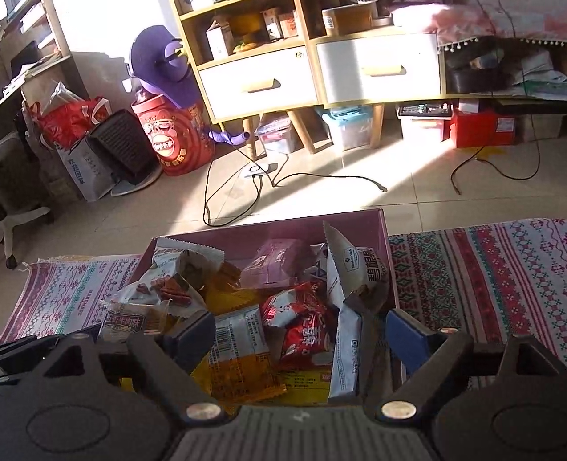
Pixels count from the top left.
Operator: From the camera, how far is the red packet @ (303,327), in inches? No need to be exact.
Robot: The camera is 9 in from the red packet @ (303,327).
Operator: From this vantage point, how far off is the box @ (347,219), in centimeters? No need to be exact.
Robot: It's 31 cm away.
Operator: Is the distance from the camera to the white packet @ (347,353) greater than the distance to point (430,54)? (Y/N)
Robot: N
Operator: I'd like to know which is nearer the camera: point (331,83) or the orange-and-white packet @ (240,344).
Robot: The orange-and-white packet @ (240,344) is nearer.
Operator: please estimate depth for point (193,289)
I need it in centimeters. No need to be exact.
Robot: It's roughly 25 cm from the lens.
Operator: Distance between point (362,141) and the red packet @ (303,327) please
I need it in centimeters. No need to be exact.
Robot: My estimate is 102 cm.
